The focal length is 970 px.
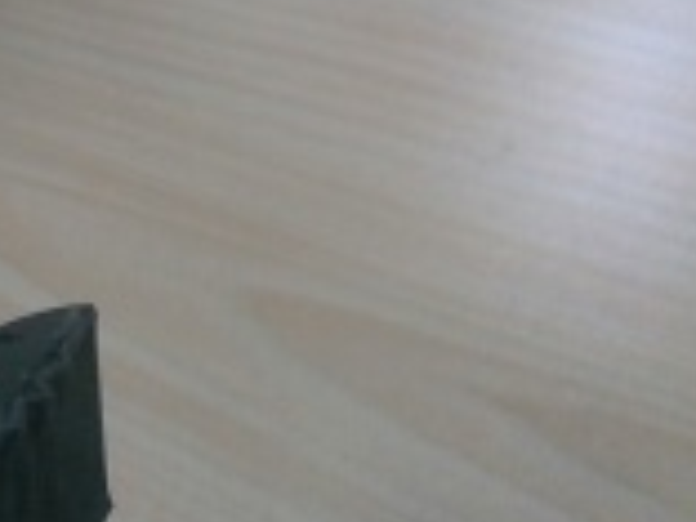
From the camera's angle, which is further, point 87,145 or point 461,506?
point 87,145

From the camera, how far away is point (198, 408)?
0.171 meters

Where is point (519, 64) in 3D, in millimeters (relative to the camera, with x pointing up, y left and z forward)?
(48, -42, 240)

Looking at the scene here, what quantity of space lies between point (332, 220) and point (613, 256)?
5.8cm

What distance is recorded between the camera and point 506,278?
194mm

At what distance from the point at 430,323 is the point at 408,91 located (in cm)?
7.0

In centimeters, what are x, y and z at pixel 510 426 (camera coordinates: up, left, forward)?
(-2.9, -2.9, 17.1)

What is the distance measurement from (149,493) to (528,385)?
0.070 m

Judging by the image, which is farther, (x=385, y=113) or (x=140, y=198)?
(x=385, y=113)

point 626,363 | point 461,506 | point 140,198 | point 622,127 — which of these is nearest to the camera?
point 461,506

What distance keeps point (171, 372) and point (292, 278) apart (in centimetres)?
3.1

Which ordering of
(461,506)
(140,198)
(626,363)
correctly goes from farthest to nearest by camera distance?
(140,198) > (626,363) > (461,506)

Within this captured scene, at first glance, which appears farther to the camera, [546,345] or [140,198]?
[140,198]

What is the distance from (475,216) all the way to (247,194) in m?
0.048

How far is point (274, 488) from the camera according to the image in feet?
0.528

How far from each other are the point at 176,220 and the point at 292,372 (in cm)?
4.6

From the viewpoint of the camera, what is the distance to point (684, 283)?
19.4cm

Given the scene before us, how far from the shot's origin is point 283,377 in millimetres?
176

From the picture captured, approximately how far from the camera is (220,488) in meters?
0.161

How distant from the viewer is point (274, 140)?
0.219m

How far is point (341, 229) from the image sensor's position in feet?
0.660

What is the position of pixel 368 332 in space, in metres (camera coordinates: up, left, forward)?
(-0.014, -0.004, 0.184)

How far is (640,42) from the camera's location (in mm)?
248
